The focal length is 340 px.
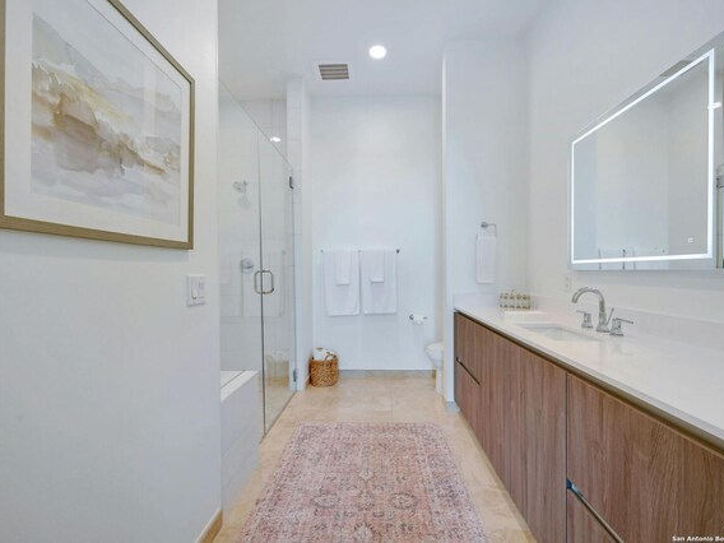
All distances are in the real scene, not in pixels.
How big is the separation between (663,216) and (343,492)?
71.2 inches

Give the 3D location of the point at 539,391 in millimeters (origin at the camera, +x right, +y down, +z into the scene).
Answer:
(615, 416, 1141)

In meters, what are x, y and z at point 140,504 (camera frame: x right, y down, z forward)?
(-0.62, 0.65, 0.97)

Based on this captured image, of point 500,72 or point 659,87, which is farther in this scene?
point 500,72

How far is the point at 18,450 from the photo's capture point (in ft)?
2.18

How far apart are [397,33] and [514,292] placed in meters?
2.02

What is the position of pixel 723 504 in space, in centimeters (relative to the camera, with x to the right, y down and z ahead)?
(59, 38, 53)

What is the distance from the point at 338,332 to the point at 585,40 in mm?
2807

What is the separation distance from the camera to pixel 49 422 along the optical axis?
2.35 feet

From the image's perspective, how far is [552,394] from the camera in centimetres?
106

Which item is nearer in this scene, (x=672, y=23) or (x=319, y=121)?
(x=672, y=23)

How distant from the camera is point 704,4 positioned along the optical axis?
109 centimetres

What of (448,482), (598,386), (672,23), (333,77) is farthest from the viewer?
(333,77)

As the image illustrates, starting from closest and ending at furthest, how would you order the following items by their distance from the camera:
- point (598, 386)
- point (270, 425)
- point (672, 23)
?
point (598, 386) < point (672, 23) < point (270, 425)

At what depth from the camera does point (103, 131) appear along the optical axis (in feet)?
2.74

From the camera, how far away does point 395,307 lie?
322 centimetres

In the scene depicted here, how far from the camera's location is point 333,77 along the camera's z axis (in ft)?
9.67

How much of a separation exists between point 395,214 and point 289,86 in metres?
1.48

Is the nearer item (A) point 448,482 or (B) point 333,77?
(A) point 448,482

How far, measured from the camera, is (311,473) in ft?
5.76

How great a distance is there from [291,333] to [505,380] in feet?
6.18

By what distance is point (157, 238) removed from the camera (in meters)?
1.02

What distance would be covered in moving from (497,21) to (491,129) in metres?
0.69
